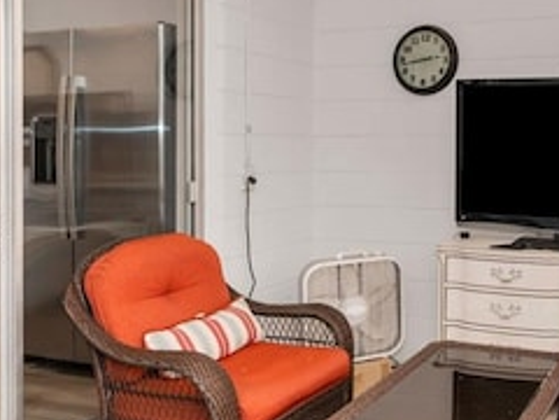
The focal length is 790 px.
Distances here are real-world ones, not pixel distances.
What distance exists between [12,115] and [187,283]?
907 millimetres

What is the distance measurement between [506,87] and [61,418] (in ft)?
8.31

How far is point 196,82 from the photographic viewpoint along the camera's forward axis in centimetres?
393

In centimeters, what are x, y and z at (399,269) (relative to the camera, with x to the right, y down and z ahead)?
(70, 34, 456)

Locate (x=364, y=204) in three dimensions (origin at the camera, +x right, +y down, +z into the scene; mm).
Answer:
(516, -38, 4700)

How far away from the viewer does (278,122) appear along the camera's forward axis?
14.7 ft

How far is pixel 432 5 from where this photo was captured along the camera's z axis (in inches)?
175

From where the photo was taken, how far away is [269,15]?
4.35 m

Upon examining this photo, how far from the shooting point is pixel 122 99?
3.65 metres

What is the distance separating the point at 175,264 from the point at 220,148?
959 millimetres

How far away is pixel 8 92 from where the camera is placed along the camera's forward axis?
3.00m

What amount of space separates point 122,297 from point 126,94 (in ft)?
3.70

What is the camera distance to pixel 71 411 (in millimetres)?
3452

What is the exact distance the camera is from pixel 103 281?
288cm

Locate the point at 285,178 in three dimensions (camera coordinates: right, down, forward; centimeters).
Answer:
(5, -18, 455)

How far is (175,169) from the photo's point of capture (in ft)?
12.9

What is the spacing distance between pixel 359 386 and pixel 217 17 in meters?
1.96
